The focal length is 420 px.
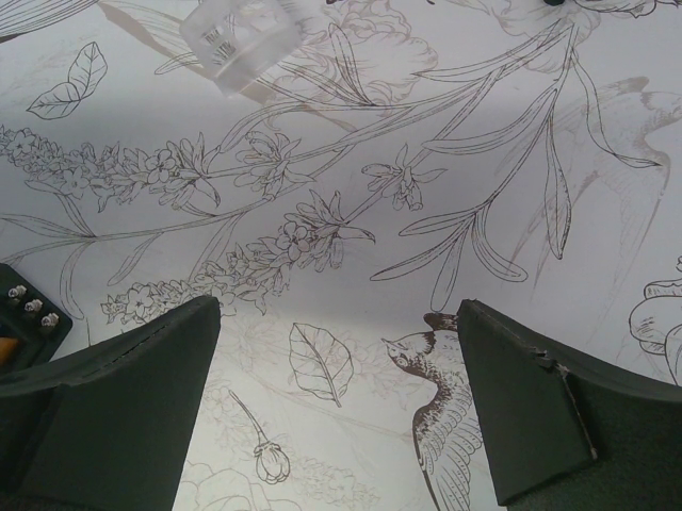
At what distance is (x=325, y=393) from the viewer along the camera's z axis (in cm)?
22.6

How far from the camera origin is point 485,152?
23.2 cm

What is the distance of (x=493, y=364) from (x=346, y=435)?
0.129 metres

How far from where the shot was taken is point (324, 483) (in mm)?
218

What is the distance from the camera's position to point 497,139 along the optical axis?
0.761 ft

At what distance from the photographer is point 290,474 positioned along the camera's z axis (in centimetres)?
22.2

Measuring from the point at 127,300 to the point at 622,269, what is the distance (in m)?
0.277

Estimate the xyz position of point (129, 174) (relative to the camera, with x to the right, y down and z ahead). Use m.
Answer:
(-0.137, -0.054, 0.266)

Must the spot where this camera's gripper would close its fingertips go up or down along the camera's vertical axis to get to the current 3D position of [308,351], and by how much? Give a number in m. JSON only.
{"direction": "down", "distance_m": 0.034}

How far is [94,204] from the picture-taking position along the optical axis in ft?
0.875

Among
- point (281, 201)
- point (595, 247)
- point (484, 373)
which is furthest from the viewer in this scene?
point (281, 201)

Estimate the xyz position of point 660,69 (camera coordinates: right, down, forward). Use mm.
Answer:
(170, -102, 224)

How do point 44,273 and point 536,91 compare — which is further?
point 44,273

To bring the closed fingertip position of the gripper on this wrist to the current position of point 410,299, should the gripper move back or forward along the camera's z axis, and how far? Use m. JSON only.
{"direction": "forward", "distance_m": 0.077}

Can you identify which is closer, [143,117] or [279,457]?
[279,457]

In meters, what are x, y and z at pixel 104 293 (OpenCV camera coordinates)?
(-0.147, 0.022, 0.256)

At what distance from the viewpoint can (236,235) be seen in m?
0.248

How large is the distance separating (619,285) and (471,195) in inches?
3.44

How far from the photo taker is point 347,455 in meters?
0.219

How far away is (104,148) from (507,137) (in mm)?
251

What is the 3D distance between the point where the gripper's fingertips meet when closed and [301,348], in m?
0.090

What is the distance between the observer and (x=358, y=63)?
0.252 m

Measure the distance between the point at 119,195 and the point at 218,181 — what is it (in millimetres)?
67

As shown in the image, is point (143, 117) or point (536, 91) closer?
point (536, 91)

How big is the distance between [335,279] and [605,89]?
18.1cm

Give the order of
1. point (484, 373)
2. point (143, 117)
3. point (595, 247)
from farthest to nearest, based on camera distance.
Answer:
point (143, 117) → point (595, 247) → point (484, 373)

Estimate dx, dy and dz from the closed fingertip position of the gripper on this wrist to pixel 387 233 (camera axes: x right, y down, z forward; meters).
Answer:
(0.029, -0.031, 0.085)
